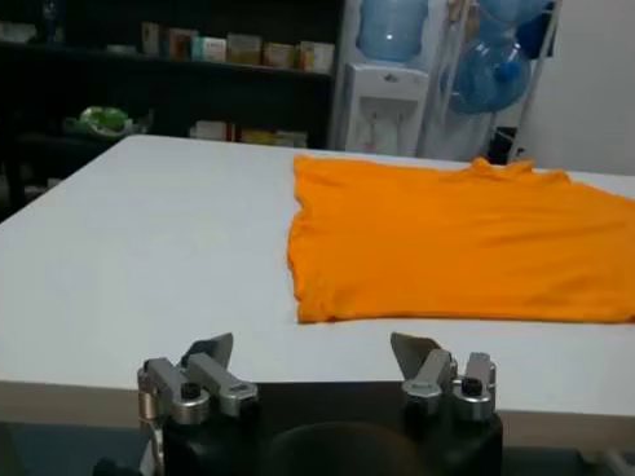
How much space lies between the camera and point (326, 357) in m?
0.30

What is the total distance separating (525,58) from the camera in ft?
5.45

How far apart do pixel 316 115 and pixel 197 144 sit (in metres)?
1.36

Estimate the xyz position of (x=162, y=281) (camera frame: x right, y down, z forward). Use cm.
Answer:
(-13.4, 3.7, 36.0)

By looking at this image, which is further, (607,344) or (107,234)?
(107,234)

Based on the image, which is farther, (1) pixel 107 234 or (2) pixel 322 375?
(1) pixel 107 234

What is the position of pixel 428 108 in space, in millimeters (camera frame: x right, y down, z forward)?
(508, -598, 2005)

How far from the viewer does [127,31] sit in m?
1.86

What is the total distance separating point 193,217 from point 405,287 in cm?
25.0

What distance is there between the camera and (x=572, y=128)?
212.8 centimetres

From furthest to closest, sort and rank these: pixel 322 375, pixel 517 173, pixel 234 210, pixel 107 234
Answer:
pixel 517 173 > pixel 234 210 > pixel 107 234 > pixel 322 375

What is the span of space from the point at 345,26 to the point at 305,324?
1809 mm

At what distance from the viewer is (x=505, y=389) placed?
292mm

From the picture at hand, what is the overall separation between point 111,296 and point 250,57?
5.583ft

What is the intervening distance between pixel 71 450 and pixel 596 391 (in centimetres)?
99.9

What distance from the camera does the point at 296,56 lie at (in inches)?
72.27

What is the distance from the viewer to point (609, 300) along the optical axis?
408 millimetres

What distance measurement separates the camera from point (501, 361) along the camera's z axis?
0.32 m

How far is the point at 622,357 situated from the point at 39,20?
2.29 m

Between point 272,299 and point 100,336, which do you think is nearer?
point 100,336

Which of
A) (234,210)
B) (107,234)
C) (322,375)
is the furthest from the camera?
(234,210)

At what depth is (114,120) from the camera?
1.76m

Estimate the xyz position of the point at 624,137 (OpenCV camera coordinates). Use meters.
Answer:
(1.491, -0.488, 2.160)
